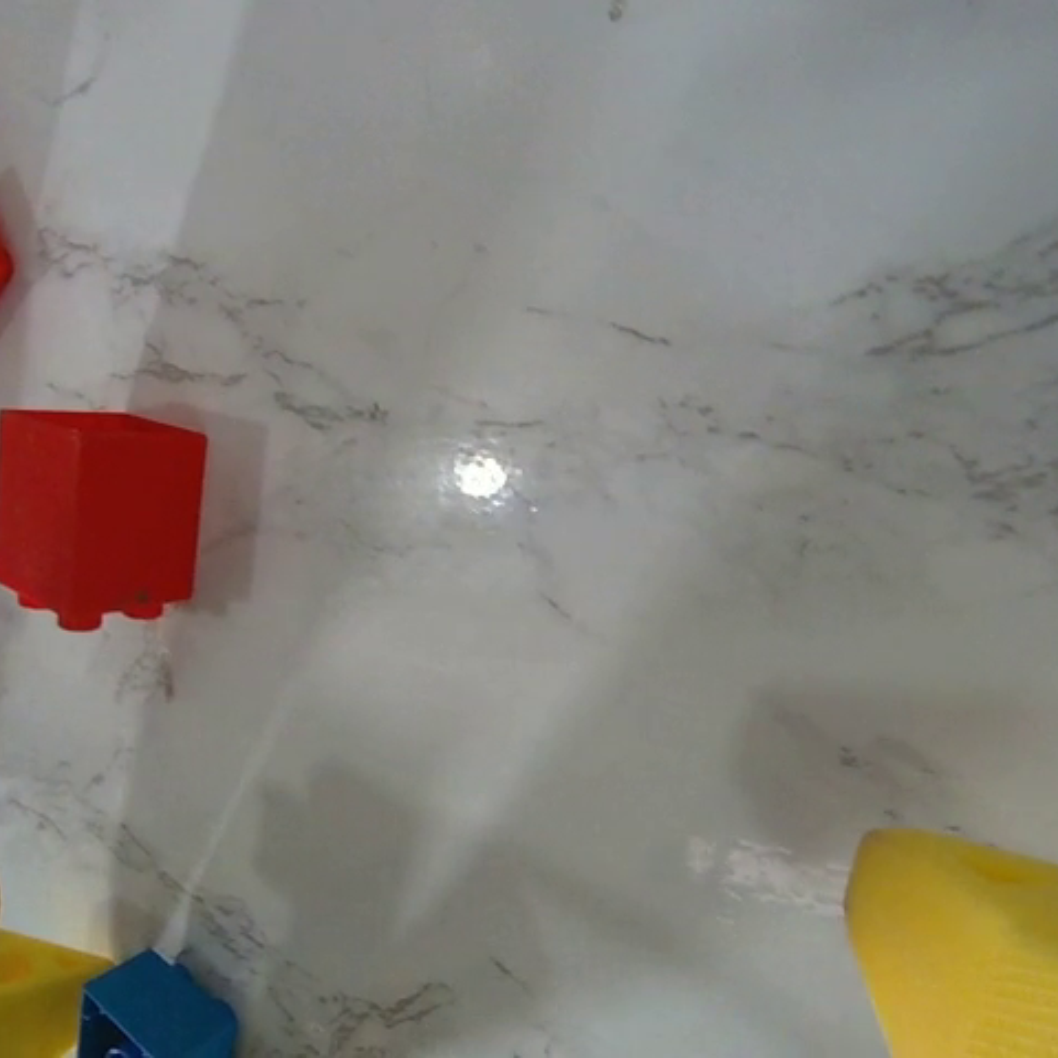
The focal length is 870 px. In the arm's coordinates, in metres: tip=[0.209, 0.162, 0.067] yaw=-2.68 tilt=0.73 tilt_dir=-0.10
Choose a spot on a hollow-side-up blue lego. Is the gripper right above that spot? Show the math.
Hollow-side-up blue lego: pixel (144, 1012)
Spot straight below the gripper: (634, 745)
Gap right in the picture ≈ -0.112 m
Gap up in the picture ≈ -0.081 m
Picture right, in the arm's axes = (cos(yaw), sin(yaw)) = (cos(-2.68), sin(-2.68)) = (-0.895, -0.445)
Picture up, in the arm's axes = (-sin(yaw), cos(yaw)) = (0.445, -0.895)
Move = gap right * picture right + gap up * picture up = -0.112 * (-0.895, -0.445) + (-0.081) * (0.445, -0.895) = (0.064, 0.122) m
New position = tip + move = (0.209, 0.162) + (0.064, 0.122) = (0.273, 0.284) m
Length of the move = sqrt(0.064^2 + 0.122^2) = 0.138 m
Lined up (within 0.02 m)? 0.138 >= 0.02, so no
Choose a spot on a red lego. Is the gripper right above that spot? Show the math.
Red lego: pixel (95, 486)
Spot straight below the gripper: (634, 745)
Gap right in the picture ≈ -0.101 m
Gap up in the picture ≈ 0.041 m
Picture right, in the arm's axes = (cos(yaw), sin(yaw)) = (cos(-2.68), sin(-2.68)) = (-0.895, -0.445)
Picture up, in the arm's axes = (-sin(yaw), cos(yaw)) = (0.445, -0.895)
Move = gap right * picture right + gap up * picture up = -0.101 * (-0.895, -0.445) + 0.041 * (0.445, -0.895) = (0.109, 0.008) m
New position = tip + move = (0.209, 0.162) + (0.109, 0.008) = (0.318, 0.170) m
Length of the move = sqrt(0.109^2 + 0.008^2) = 0.109 m
Lined up (within 0.02 m)? 0.109 >= 0.02, so no
